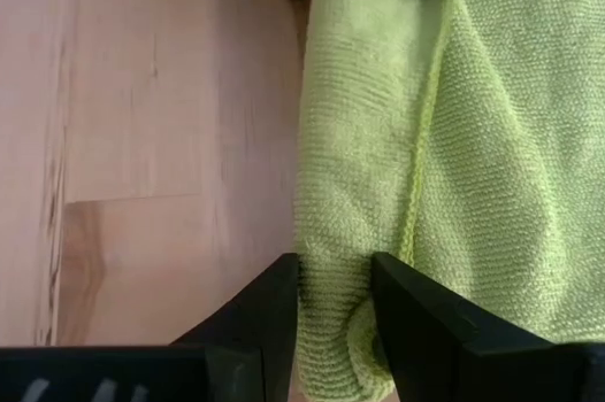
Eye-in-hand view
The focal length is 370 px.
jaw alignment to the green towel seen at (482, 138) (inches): right 1.9 and up 1.3
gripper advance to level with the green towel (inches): 1.0
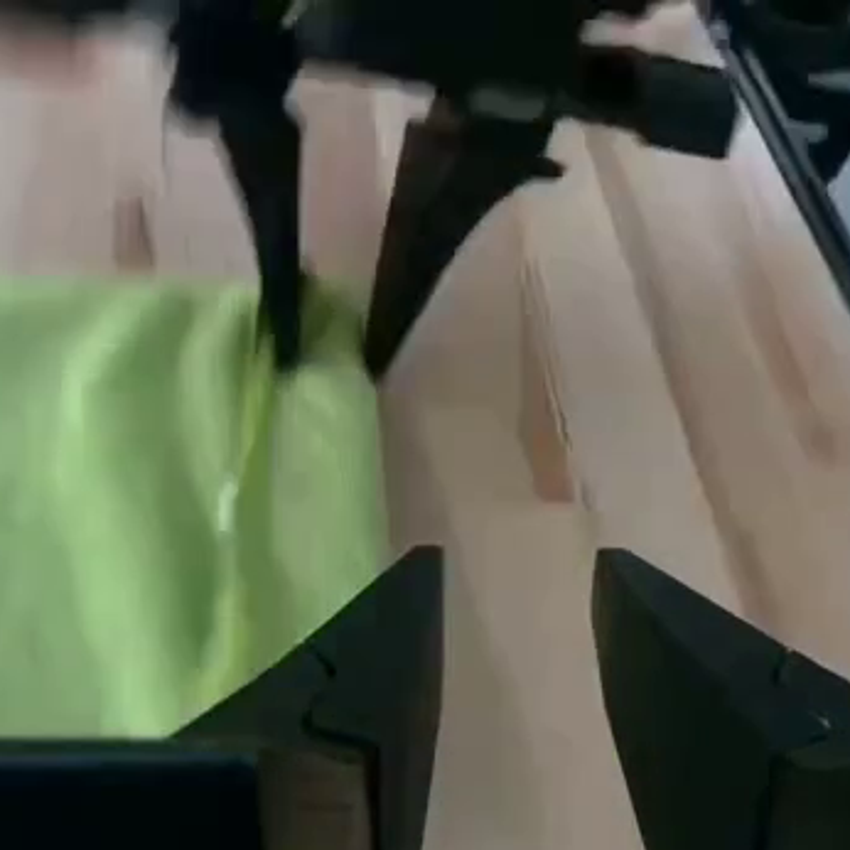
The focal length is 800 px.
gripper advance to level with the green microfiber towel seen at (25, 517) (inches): 2.9
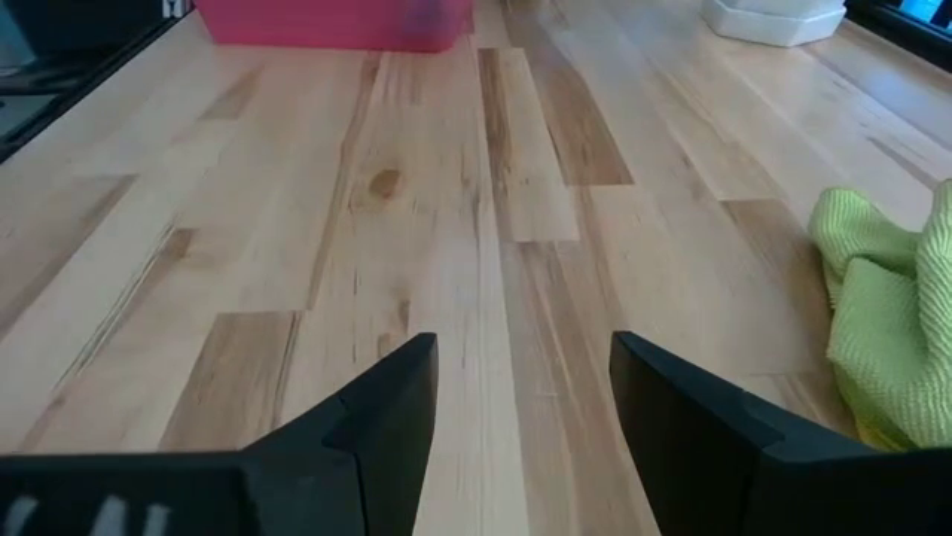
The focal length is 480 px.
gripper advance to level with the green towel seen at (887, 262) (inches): 3.9
